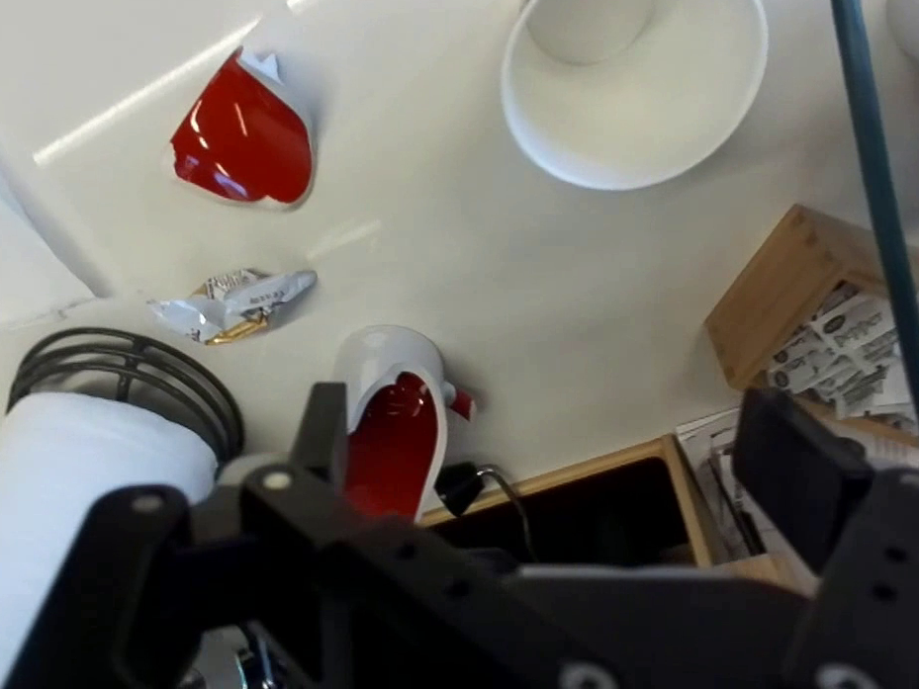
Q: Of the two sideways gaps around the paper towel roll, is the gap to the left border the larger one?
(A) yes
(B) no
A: B
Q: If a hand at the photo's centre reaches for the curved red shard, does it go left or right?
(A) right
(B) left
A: B
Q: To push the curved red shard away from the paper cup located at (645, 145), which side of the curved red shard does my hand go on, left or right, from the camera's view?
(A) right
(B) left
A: A
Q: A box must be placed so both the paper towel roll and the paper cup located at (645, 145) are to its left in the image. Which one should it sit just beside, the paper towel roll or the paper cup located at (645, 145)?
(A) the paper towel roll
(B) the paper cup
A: B
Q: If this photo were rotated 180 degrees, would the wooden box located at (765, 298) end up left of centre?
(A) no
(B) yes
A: B
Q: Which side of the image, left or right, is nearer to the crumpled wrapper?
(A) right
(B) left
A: B
